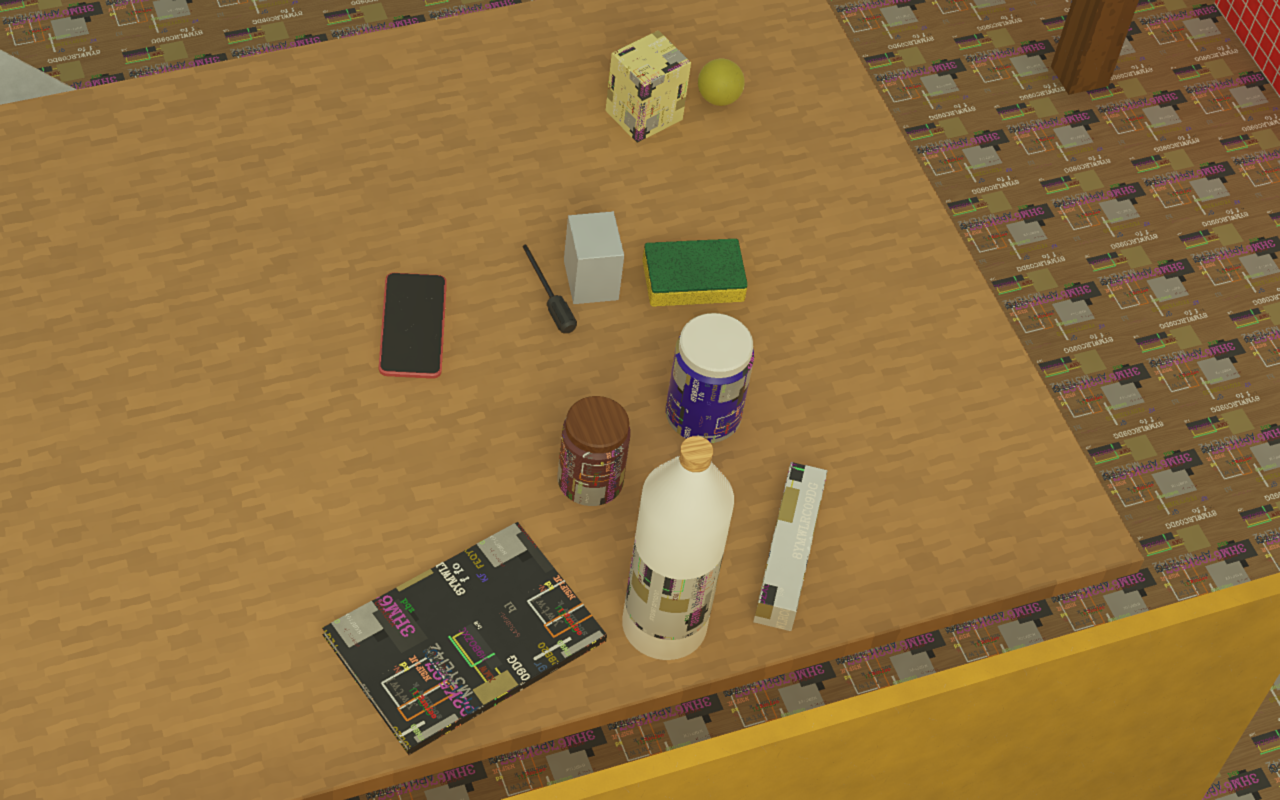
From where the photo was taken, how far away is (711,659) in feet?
7.846

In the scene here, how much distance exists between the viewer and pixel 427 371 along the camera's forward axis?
8.418ft

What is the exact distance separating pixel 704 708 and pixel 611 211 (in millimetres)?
953

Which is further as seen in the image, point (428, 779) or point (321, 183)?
point (428, 779)

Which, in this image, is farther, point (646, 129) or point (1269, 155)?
point (1269, 155)

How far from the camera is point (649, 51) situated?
9.046 ft

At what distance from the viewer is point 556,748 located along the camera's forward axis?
3344mm

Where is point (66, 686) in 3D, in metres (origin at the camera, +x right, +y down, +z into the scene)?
(-0.565, 0.282, 2.309)

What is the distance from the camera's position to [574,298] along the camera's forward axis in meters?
2.641

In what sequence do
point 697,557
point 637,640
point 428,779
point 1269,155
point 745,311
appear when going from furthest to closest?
point 1269,155
point 428,779
point 745,311
point 637,640
point 697,557

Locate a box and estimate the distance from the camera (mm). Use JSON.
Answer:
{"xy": [790, 547], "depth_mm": 2432}

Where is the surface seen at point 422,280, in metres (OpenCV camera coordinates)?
(-0.245, -0.135, 2.641)

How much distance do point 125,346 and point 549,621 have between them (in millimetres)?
577

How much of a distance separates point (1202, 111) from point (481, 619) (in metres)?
2.302

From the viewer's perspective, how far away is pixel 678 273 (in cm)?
265.1

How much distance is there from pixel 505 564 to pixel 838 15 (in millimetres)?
2114

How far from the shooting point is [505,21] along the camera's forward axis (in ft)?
9.533

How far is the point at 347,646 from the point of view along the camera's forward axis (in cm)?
234.8
